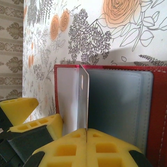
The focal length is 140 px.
In three-dimensional space, how far apart are the point at [59, 56] and the card holder at [165, 104]? (Unit: metres) Answer: 0.165 meters
What's the depth of the card holder at [165, 104] in this frame? (Unit: metres) Answer: 0.067 meters
Of the two, the point at [40, 59] and the point at [39, 155], which is closest to the camera? Answer: the point at [39, 155]
depth of the point at [12, 83]
(Unit: metres) Answer: 0.586 meters
Compute the depth of the point at [92, 9] in camera coordinates. (Unit: metres) Answer: 0.132 meters
How far is the point at [59, 56] from me, looking through this camera? (Unit: metres) Answer: 0.204 meters
Report the depth value at the point at [146, 86]. (Unit: metres) Answer: 0.072 meters
Looking at this photo, what's the depth of the point at [26, 147]? (Unit: metres) Answer: 0.133 meters
